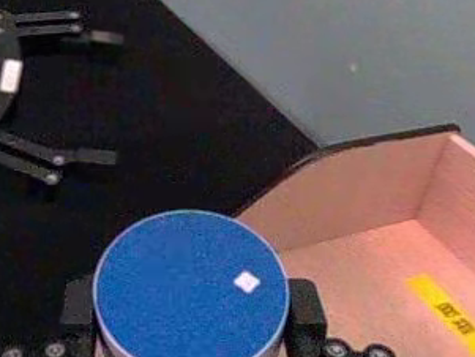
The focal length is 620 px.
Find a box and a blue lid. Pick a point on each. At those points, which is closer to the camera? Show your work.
Box: pixel (437, 258), depth ≈ 29.9 cm
Blue lid: pixel (191, 288), depth ≈ 15.0 cm
Comparison: 15.0 < 29.9
Closer to the camera: blue lid
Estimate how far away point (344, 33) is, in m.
0.491
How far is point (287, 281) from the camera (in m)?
0.155
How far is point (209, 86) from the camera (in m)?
0.602
